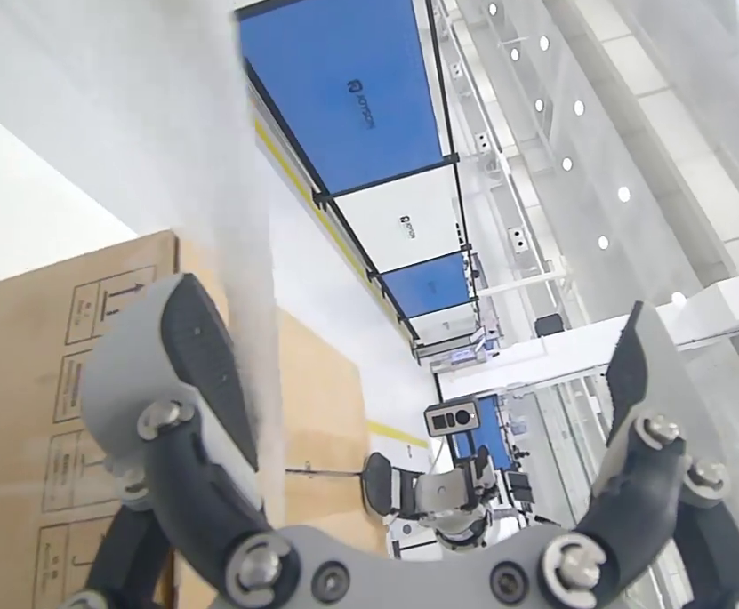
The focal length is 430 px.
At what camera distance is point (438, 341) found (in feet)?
18.478

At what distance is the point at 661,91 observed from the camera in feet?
15.666

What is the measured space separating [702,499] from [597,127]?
23.079 ft

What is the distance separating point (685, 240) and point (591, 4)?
338.8cm

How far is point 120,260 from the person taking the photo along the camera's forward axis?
0.238 meters

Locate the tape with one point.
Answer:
(248, 328)

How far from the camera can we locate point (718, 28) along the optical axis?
3893 millimetres

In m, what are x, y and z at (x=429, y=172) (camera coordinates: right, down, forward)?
(0.460, -1.006, 3.155)

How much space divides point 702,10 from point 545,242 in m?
3.606

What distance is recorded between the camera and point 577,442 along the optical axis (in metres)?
6.494

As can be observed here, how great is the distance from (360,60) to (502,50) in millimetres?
5622

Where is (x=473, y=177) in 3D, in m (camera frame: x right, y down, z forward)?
(1.609, -1.971, 6.367)

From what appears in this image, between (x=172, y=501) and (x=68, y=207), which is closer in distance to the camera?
(x=172, y=501)

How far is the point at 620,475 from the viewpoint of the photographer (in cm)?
7.2

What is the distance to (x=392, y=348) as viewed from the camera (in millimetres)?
4670

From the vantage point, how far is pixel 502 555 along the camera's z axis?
0.200 feet

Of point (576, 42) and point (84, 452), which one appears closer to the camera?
point (84, 452)

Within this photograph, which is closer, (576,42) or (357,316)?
(357,316)
